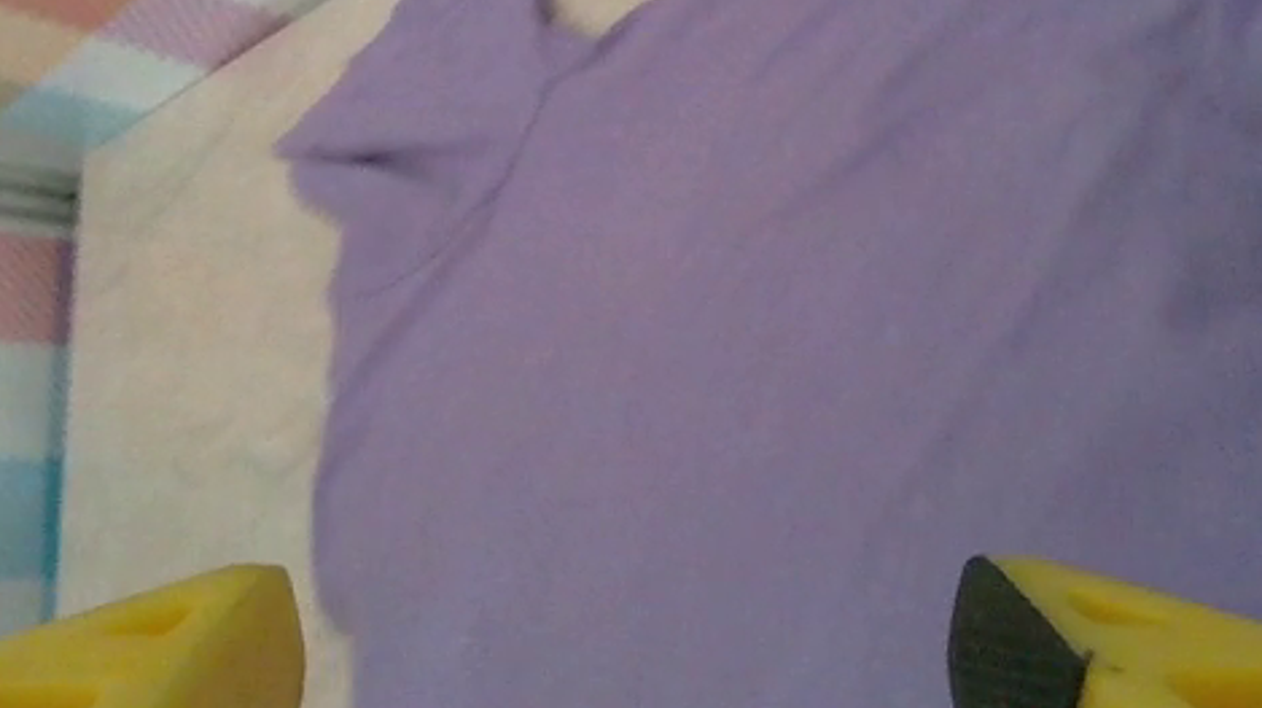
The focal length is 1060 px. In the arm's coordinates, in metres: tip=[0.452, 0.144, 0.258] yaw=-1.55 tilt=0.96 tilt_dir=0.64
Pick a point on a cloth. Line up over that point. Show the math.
Cloth: at (1013, 214)
Where the gripper would land: (1224, 541)
Error right in the picture ≈ -0.043 m
Error up in the picture ≈ 0.095 m
Picture right, in the arm's axes = (cos(yaw), sin(yaw)) = (cos(-1.55), sin(-1.55)) = (0.021, -1.000)
Picture up, in the arm's axes = (-sin(yaw), cos(yaw)) = (1.000, 0.021)
Move = error right × picture right + error up × picture up = -0.043 × (0.021, -1.000) + 0.095 × (1.000, 0.021) = (0.094, 0.045) m
Goal = tip + move = (0.452, 0.144) + (0.094, 0.045) = (0.546, 0.189) m
Length of the move = √(0.094² + 0.045²) = 0.104 m
Lined up already (within 0.02 m)? 0.104 ≥ 0.02, so no
